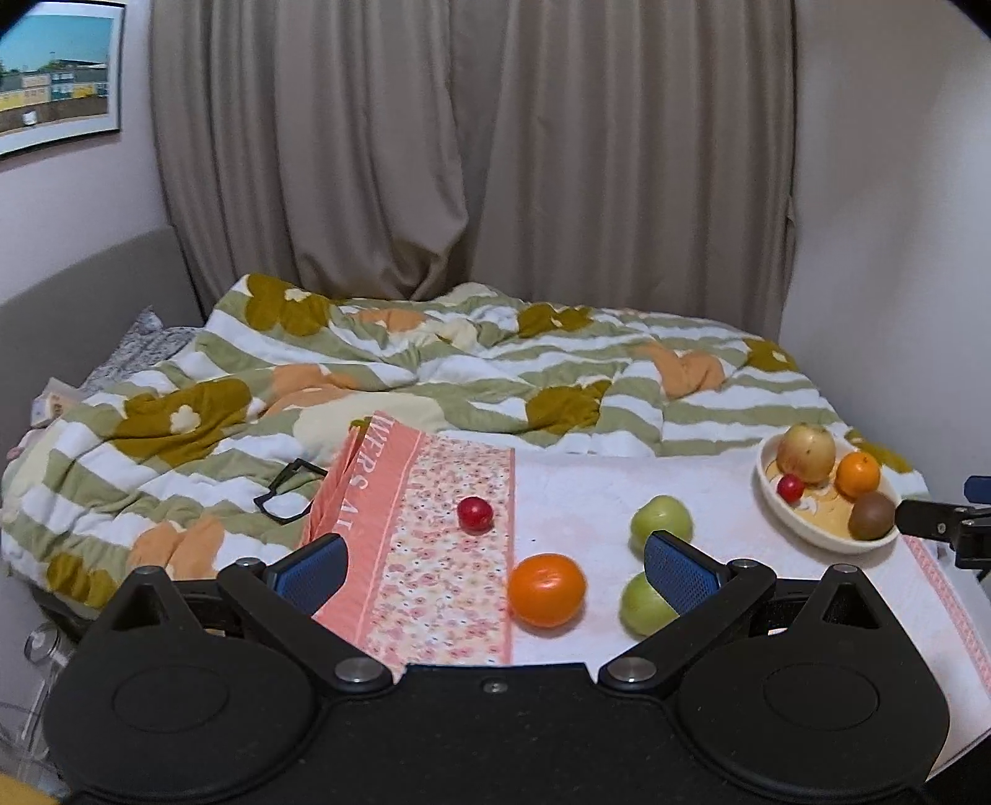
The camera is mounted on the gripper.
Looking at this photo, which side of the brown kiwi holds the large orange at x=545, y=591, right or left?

left

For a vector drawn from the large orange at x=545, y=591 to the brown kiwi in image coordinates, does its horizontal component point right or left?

right

